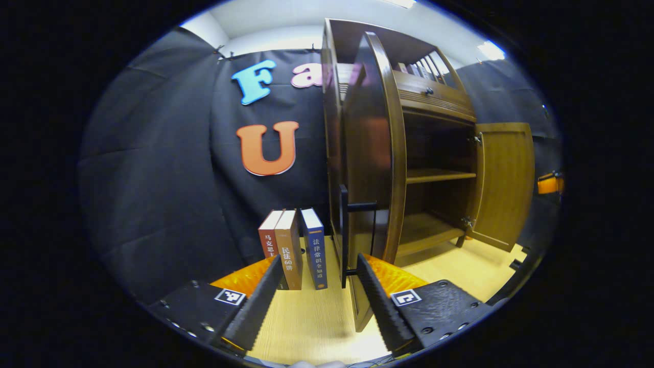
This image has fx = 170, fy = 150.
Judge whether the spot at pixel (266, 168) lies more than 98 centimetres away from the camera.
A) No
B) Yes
A
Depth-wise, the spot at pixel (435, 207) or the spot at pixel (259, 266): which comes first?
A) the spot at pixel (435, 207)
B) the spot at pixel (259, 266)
B
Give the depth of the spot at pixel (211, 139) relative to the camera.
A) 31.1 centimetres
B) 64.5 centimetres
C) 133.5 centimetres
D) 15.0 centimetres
B
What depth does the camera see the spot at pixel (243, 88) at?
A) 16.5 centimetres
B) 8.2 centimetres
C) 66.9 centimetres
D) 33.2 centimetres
C
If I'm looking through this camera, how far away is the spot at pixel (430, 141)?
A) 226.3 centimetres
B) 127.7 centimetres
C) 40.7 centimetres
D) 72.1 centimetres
D
